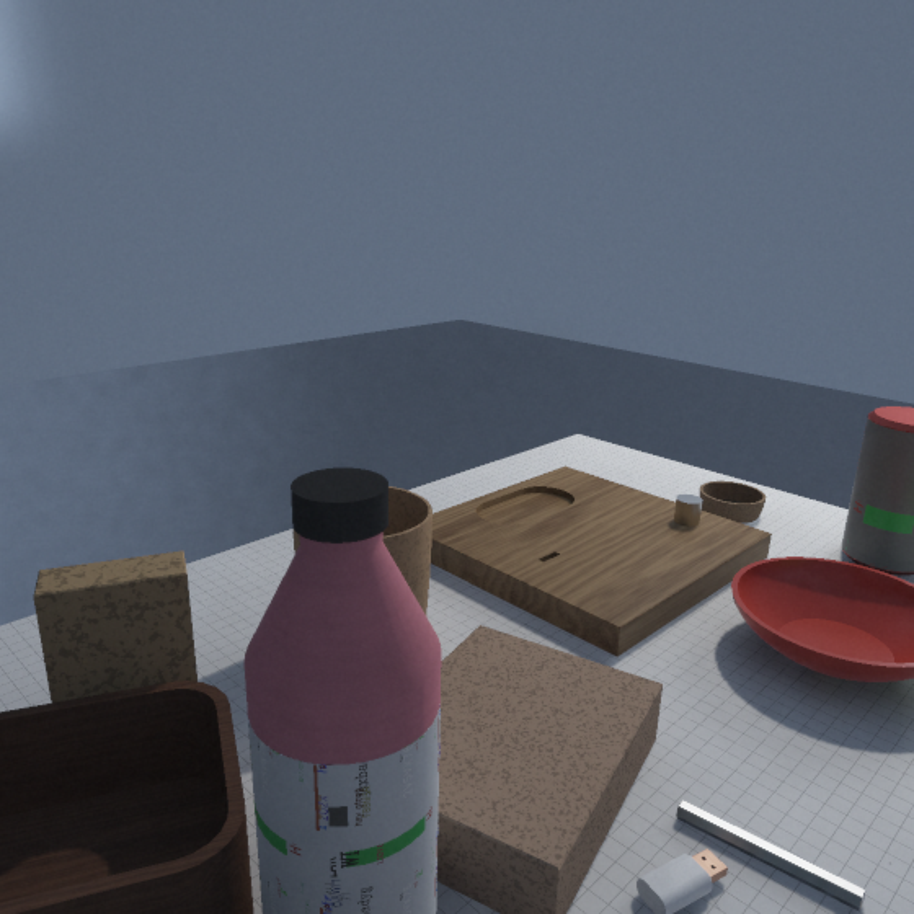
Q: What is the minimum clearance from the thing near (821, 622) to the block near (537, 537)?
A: 1 in
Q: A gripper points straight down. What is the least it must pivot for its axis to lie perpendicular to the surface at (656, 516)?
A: 0°
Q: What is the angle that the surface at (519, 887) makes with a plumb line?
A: 0°
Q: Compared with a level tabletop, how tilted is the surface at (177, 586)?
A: 90°
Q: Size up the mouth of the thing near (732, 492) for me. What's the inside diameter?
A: 2 in
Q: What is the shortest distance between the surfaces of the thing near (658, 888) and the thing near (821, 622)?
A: 6 in
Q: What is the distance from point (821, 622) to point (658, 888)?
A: 11 in
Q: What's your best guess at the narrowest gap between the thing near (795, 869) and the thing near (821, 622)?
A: 5 in
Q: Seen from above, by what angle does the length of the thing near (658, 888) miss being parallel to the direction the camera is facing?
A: 60°
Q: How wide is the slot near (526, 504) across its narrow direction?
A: 2 in
